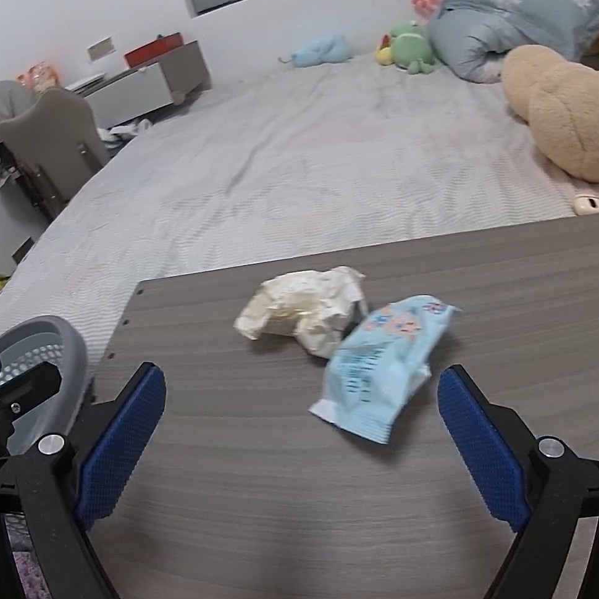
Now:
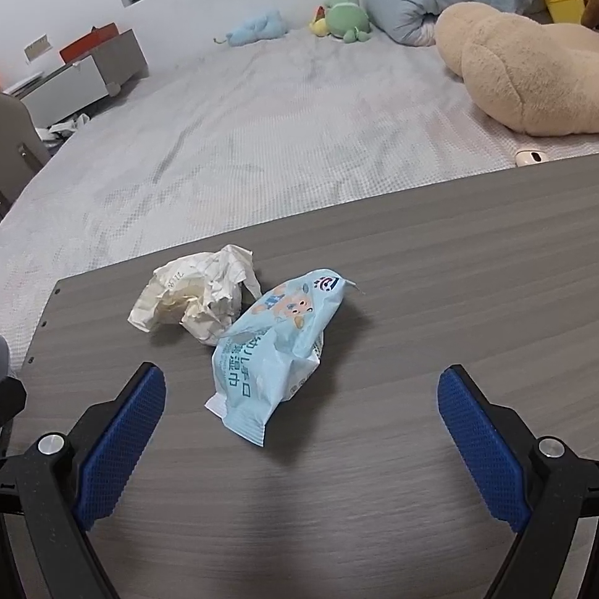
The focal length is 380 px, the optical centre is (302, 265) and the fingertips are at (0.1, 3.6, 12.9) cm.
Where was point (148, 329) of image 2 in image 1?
[254, 337]
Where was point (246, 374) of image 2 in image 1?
[368, 382]
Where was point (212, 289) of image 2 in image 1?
[325, 305]
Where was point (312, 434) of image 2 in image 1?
[412, 437]
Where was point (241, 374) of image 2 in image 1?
[361, 382]
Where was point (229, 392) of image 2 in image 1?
[344, 397]
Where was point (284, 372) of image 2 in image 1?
[406, 381]
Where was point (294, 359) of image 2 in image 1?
[412, 371]
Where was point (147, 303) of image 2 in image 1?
[254, 313]
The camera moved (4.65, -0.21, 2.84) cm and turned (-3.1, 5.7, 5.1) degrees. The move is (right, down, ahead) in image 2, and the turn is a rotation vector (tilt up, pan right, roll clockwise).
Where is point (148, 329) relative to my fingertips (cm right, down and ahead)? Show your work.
Same point in image 1: (254, 337)
Lens distortion: too large to triangulate
Depth ≈ 23.7 cm
Right of the camera ≈ -10.3 cm
Down from the camera ≈ 4.3 cm
From the fingertips = (right, down, depth) − fingertips = (-10.3, 4.3, 23.7) − (0.1, 3.6, 12.9) = (-10.4, 0.7, 10.8) cm
Between the fingers? no
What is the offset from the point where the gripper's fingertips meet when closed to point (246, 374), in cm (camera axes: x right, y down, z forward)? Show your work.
Same point in image 1: (368, 382)
Lens distortion: small
Corrected for the turn = (368, 382) rotated by (3.1, -5.7, -5.1) degrees = (338, 354)
Parallax in x = 338 − 246 = 92 px
Pixels from centre = 338 − 302 = 36 px
Depth = (focal length × move right − pixels from centre × move ahead) ÷ parallax = (380 × 4.65 − 36 × 2.84) ÷ 92 = (1767 − 102.24) ÷ 92 = 1664.76 ÷ 92 = 18.1 cm
Right of the camera ≈ -2.8 cm
Down from the camera ≈ 5.4 cm
From the fingertips = (right, down, depth) − fingertips = (-2.8, 5.4, 18.1) − (0.1, 3.6, 12.9) = (-2.9, 1.8, 5.2) cm
Between the fingers? no
